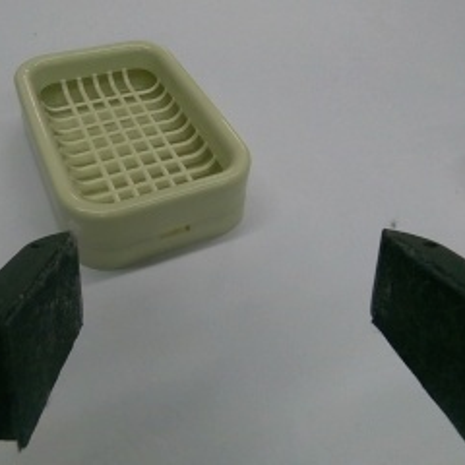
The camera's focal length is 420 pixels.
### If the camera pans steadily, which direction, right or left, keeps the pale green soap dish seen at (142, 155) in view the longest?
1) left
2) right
1)

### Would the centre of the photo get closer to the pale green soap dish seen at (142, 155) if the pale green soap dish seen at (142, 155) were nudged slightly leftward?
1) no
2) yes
1)

